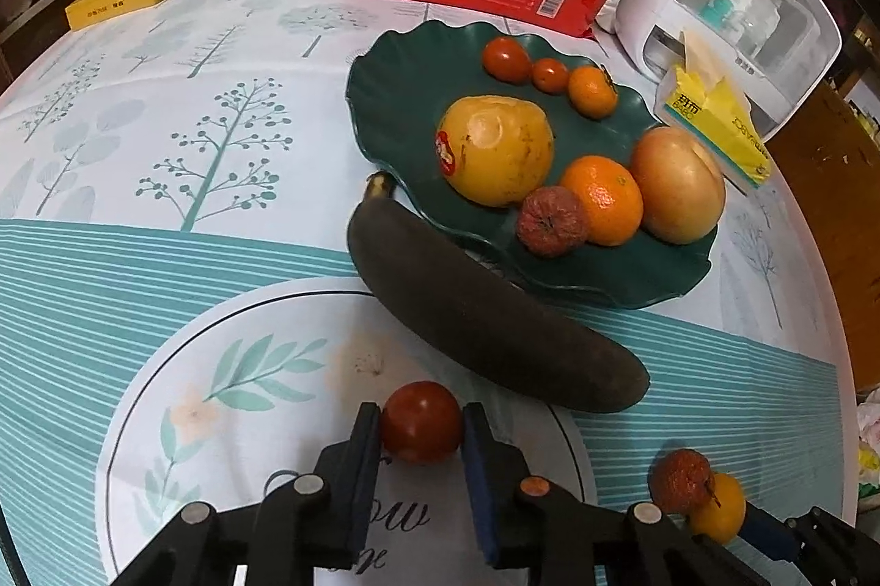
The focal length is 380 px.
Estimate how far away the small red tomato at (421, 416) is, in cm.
11.9
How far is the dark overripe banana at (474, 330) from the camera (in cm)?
13.3
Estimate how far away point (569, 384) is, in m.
0.12
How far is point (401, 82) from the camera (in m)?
0.19
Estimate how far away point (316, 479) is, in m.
0.08
